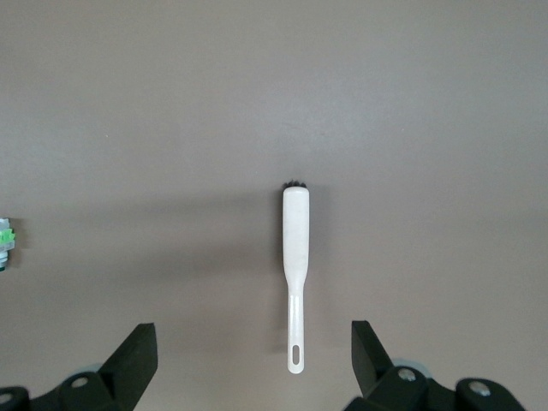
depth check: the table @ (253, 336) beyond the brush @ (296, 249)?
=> yes
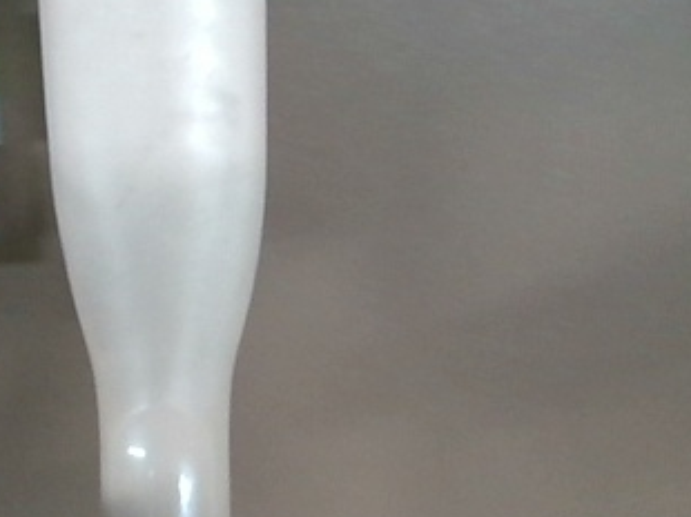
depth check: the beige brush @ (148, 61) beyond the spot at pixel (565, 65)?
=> no
